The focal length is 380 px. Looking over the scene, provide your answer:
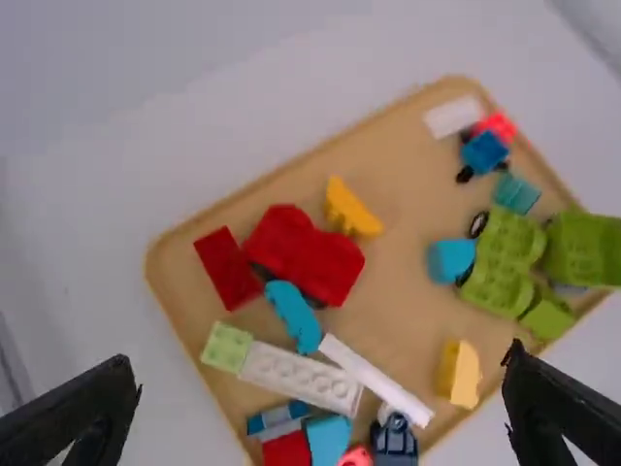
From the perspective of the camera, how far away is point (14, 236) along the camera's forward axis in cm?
32.2

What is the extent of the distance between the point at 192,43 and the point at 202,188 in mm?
167

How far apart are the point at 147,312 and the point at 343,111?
0.27 metres

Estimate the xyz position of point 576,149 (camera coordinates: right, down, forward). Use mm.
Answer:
(279, -94, 405)

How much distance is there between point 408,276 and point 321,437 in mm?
153

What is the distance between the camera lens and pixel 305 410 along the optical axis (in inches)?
11.48

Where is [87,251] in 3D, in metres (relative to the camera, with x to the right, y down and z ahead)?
(-0.199, 0.013, 0.324)

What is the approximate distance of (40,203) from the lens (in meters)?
0.33

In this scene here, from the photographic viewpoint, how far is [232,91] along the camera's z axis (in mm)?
384

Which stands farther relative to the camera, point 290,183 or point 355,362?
point 290,183

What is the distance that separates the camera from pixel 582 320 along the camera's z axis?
35.0 cm

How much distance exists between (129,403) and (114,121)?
344 millimetres

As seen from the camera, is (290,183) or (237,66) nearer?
(290,183)

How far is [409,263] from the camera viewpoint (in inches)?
13.62

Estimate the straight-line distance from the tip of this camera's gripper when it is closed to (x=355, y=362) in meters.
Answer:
0.20

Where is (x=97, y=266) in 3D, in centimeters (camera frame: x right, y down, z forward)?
(-18.9, 2.5, 32.1)

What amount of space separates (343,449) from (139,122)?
1.109 ft

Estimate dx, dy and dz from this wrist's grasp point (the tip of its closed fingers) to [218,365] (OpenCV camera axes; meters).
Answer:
(-0.077, 0.064, 0.193)

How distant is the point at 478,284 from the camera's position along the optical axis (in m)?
0.32

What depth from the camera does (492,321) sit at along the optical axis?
0.34 m

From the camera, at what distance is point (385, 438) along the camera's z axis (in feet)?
0.90

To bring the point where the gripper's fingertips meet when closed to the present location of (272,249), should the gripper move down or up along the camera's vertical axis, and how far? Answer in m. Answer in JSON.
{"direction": "up", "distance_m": 0.024}

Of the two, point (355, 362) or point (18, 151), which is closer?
point (355, 362)

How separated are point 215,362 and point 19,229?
21.0 centimetres

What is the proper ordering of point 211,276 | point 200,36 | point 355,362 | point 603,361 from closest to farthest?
point 355,362 → point 211,276 → point 603,361 → point 200,36

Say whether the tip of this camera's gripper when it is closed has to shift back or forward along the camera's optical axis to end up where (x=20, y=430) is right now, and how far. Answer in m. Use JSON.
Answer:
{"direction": "back", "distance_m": 0.034}

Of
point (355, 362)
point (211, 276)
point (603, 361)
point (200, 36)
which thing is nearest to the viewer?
point (355, 362)
